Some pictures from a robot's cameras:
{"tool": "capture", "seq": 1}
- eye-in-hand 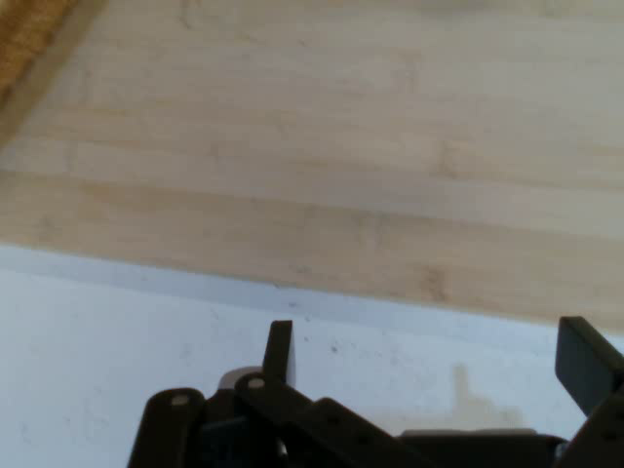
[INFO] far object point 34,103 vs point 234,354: point 34,103
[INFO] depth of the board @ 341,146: 34.0 centimeters
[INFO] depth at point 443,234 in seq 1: 32.0 centimeters
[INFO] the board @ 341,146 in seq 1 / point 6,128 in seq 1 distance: 22.0 centimeters
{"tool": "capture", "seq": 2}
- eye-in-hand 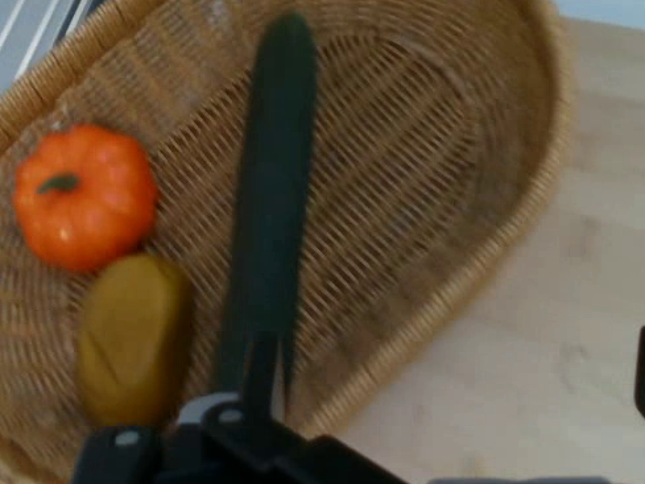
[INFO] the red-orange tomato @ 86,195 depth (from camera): 42.7 centimeters
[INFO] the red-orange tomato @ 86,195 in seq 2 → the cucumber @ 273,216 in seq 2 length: 10.9 centimeters
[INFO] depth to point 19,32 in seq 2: 60.4 centimeters
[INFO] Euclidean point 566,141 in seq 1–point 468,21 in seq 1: 8.8 centimeters
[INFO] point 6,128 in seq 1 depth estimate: 38.4 centimeters
